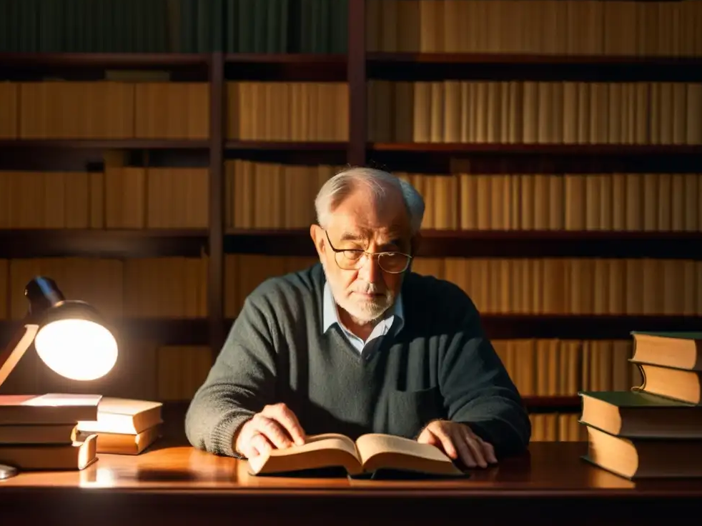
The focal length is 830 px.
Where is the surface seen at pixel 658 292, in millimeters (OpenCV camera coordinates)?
(1172, 113, 3188)

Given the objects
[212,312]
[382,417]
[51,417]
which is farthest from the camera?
[212,312]

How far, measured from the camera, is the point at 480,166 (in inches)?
134

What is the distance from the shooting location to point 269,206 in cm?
318

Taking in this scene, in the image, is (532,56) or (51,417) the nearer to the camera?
(51,417)

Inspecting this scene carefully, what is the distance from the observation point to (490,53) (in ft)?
10.4

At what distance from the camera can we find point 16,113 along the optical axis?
316 centimetres

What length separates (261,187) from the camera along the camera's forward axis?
3181mm

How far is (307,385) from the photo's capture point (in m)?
1.82

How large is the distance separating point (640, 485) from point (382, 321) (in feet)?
2.44

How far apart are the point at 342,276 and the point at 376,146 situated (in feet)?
4.80

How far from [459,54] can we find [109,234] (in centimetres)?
153

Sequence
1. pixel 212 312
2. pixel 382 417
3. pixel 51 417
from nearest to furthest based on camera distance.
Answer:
pixel 51 417 → pixel 382 417 → pixel 212 312

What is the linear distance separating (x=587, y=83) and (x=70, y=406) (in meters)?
2.46

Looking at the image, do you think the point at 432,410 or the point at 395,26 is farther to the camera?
the point at 395,26

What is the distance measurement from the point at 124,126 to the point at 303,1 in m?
0.84

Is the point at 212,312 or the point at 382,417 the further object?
the point at 212,312

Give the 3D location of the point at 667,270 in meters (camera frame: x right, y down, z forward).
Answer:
(1.21, 0.03, 3.18)

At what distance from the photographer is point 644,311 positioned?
125 inches

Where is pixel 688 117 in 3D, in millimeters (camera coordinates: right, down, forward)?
(1274, -550, 3162)

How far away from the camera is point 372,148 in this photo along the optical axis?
3.16 m

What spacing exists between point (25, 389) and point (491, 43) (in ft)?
7.20

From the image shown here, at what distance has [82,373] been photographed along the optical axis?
1339mm
